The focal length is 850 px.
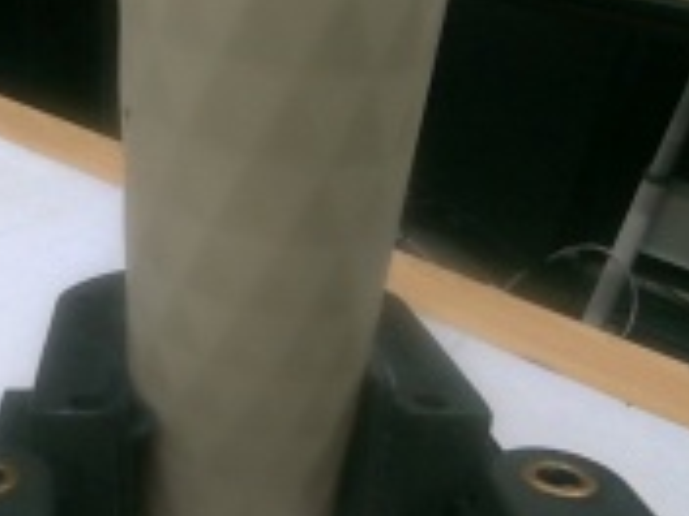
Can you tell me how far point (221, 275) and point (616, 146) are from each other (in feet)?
5.542

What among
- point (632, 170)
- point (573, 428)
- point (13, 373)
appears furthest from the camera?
point (632, 170)

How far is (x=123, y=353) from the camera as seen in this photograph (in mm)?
84

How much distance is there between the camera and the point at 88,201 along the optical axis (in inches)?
20.22

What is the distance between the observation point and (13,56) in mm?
1568

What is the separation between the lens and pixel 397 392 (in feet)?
0.264

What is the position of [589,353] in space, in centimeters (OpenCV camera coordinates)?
(12.9, 5.3, 50.1)

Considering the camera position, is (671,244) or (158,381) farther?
(671,244)

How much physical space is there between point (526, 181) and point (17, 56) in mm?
1033

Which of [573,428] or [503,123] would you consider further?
[503,123]

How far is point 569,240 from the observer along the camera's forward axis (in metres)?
1.786

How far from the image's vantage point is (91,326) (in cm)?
8.8

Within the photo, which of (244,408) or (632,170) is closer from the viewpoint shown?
(244,408)

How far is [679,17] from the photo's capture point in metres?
1.068

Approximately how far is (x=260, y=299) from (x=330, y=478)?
2.6 cm

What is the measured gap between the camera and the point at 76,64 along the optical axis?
5.064 ft

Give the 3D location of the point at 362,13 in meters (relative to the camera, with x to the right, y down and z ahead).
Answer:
(0.001, -0.017, 0.061)

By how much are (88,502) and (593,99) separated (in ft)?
5.601

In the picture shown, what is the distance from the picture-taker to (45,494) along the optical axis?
65mm

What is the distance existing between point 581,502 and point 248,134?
0.040m

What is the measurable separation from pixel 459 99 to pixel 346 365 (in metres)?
1.867

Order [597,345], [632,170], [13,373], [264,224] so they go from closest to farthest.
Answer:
1. [264,224]
2. [13,373]
3. [597,345]
4. [632,170]

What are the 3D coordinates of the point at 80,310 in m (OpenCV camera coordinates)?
(-0.030, 0.006, 0.092)
